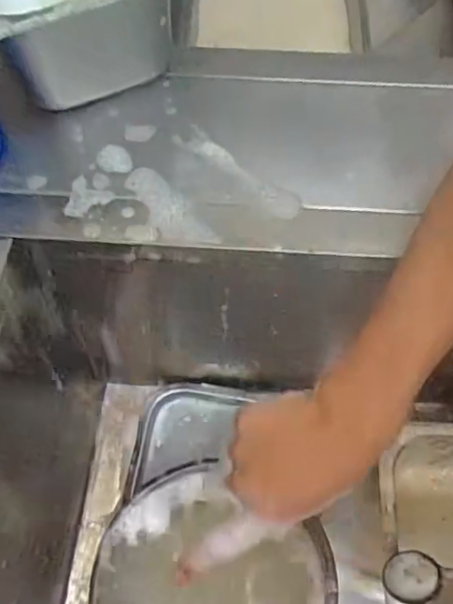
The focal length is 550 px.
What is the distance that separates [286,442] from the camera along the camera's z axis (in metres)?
0.378

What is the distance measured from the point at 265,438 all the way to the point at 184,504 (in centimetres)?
22.1

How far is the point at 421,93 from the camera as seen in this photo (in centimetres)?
47.7

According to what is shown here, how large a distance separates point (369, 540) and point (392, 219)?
35.9 cm

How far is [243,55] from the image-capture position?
50.8cm

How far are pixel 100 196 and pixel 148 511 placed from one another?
0.313 metres

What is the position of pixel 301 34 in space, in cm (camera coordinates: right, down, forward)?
(16.1, -57.6, 117.6)

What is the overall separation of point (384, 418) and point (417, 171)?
0.201 metres

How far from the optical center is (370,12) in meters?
1.150

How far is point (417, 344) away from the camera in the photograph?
13.52 inches

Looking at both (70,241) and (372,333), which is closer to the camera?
(372,333)

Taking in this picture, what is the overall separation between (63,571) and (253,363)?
0.961ft

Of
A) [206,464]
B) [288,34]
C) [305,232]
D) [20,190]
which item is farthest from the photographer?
[288,34]

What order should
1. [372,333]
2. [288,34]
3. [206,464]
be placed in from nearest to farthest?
[372,333] < [206,464] < [288,34]

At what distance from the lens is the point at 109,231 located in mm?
415

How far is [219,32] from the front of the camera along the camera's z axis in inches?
43.76

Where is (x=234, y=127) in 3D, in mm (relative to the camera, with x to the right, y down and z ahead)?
(8, -149, 472)

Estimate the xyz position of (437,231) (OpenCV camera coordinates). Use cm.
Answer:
(12.3, -4.1, 31.8)

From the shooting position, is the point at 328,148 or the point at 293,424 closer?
the point at 293,424

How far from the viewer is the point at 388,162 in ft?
1.456

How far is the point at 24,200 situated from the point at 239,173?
6.72 inches

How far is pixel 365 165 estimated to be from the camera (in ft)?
1.455
